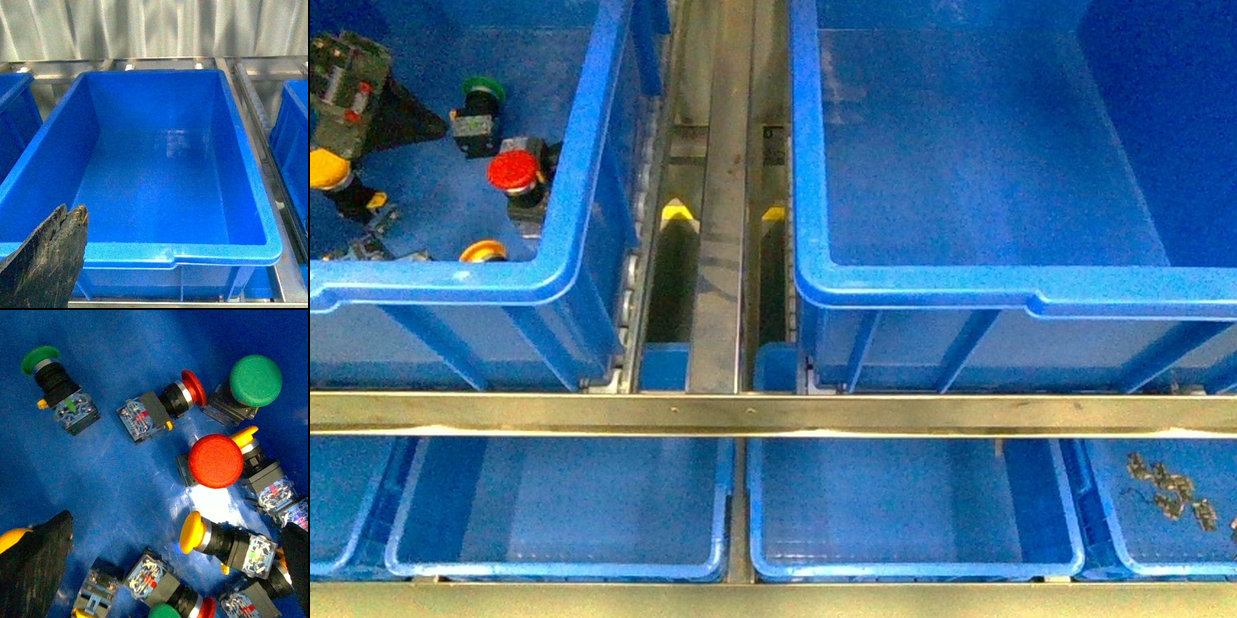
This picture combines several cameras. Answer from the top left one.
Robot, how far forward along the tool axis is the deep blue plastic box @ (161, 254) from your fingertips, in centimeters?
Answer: about 10.2 centimeters
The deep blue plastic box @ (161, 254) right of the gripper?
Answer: no
